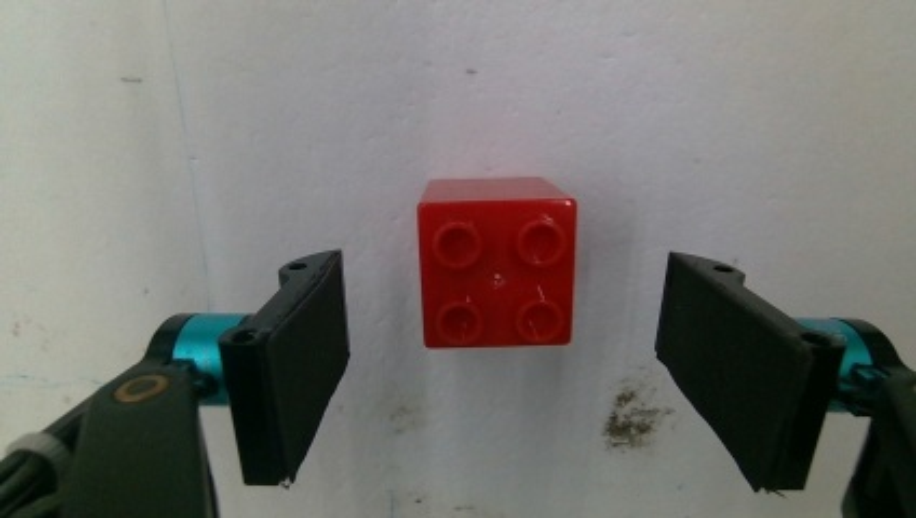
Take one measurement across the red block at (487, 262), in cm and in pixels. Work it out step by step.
Actual size ≈ 3.0 cm
Edge pixels: (421, 264), (576, 260)
Apparent size = √((576 - 421)² + (264 - 260)²) = 155 px
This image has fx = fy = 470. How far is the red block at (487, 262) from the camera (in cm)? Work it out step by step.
Depth = focal length × actual size / apparent size = 470 × 3.0 / 155 = 9.1 cm
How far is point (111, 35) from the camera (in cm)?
11.6
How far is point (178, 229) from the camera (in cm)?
13.0
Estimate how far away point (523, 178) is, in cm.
12.6
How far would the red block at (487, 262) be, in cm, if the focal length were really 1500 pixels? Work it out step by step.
Depth = focal length × actual size / apparent size = 1500 × 3.0 / 155 = 29.0 cm
